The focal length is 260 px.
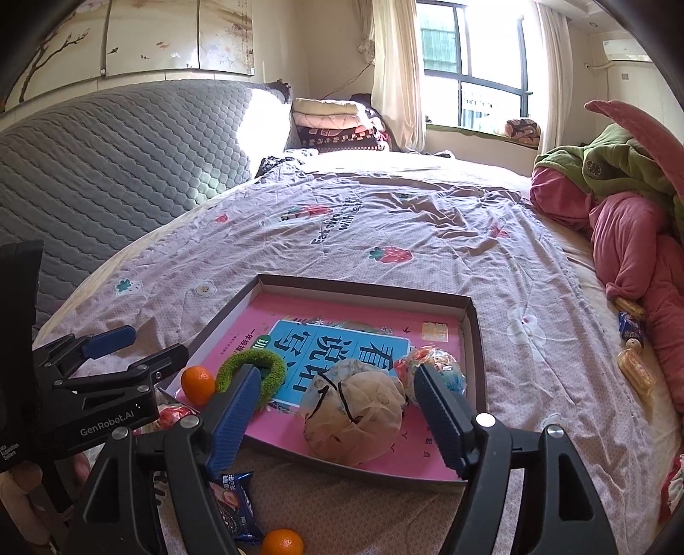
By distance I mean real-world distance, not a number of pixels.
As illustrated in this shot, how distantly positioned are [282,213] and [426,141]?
93.21 inches

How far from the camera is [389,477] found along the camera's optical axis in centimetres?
14.6

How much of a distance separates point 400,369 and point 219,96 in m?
1.350

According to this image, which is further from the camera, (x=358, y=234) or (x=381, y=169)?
(x=381, y=169)

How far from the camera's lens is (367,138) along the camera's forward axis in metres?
1.611

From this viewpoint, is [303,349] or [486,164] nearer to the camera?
[303,349]

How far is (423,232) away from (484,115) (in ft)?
10.816

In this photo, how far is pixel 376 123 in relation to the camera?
5.573 ft

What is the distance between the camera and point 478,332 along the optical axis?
25.0 cm

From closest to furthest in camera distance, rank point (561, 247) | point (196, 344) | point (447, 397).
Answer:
point (447, 397), point (196, 344), point (561, 247)

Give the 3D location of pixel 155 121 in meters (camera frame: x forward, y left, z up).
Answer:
(0.590, 0.648, 0.628)

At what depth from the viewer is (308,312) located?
1.133ft

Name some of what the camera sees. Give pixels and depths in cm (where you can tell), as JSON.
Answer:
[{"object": "blue biscuit packet", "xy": [235, 508], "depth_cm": 13.8}, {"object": "dark cord", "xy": [354, 419]}, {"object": "small orange mandarin", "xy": [197, 384], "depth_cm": 21.7}, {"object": "blue title panel", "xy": [313, 346], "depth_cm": 29.3}, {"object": "red-and-white plastic-wrapped egg-shaped toy", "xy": [172, 416]}, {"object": "shallow dark cardboard tray", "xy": [475, 328], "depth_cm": 26.3}]

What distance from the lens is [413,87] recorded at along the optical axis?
178.2 cm

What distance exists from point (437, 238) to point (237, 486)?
52.0 cm

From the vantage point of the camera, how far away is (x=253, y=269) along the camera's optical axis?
17.38 inches

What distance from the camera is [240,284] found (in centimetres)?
41.1

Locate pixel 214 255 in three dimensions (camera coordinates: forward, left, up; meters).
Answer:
(0.478, 0.249, 0.088)
